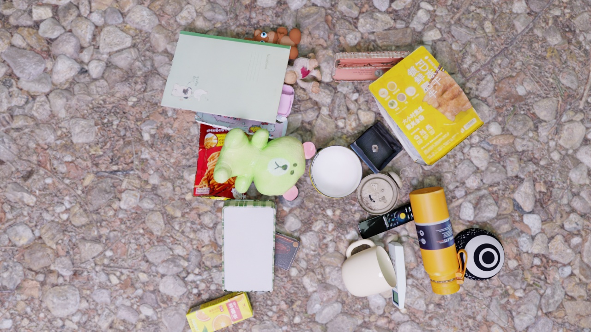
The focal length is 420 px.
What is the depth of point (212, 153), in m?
0.921
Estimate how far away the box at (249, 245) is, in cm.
90.9
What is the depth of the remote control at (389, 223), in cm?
97.7
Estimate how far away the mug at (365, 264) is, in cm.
92.8
